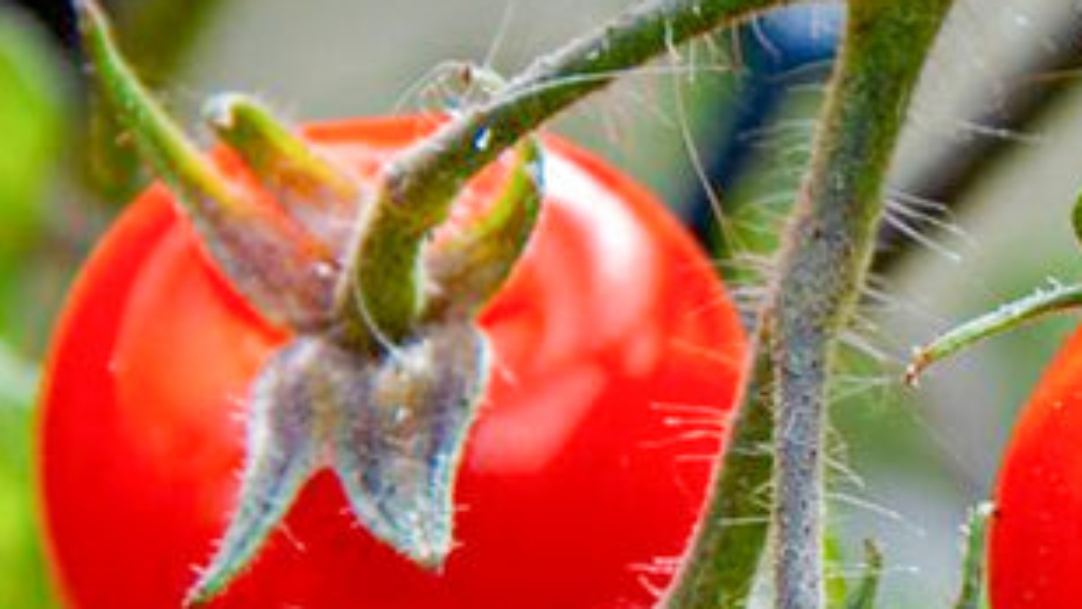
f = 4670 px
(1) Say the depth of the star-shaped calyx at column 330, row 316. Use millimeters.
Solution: approximately 236 mm
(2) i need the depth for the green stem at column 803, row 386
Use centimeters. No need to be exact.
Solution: approximately 21 cm
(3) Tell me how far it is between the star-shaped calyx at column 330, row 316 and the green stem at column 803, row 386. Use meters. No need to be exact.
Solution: approximately 0.04 m
